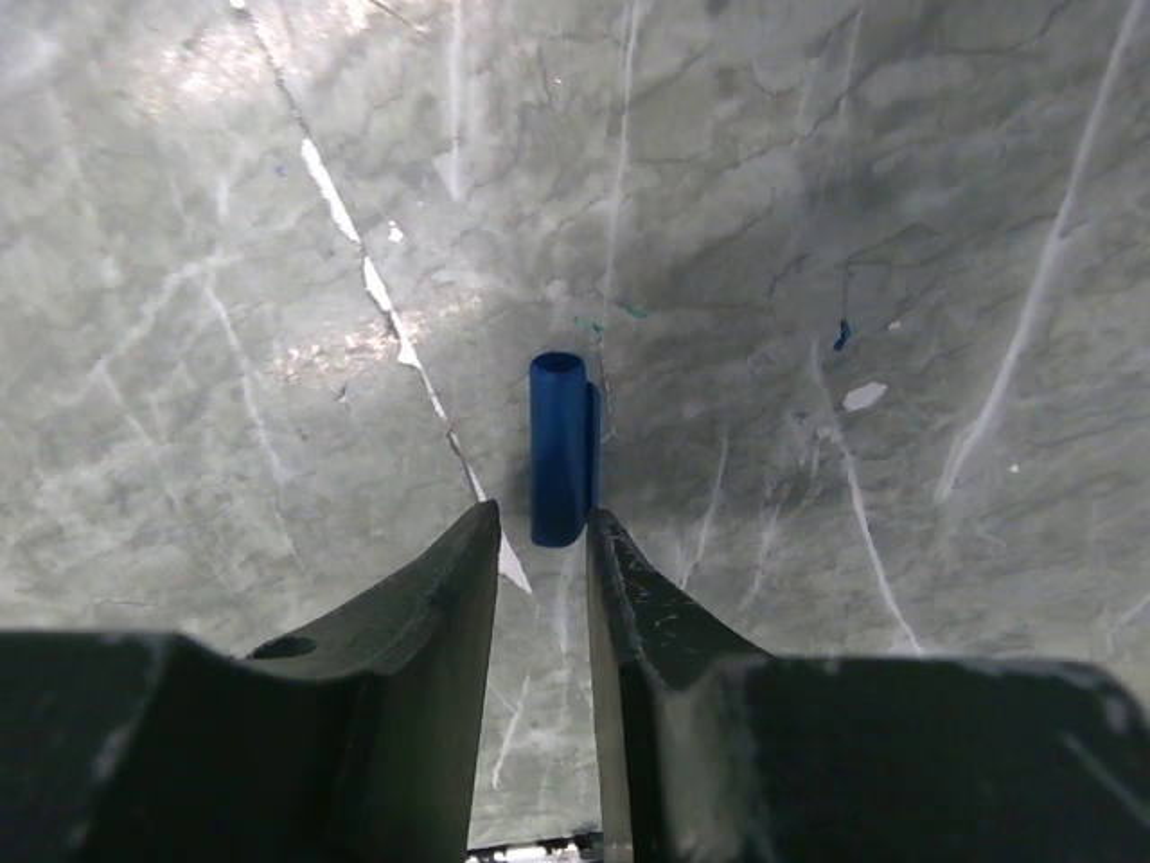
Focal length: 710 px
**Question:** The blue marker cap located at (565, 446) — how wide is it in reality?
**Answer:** 1.4 cm.

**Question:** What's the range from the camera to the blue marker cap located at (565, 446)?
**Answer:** 14.3 cm.

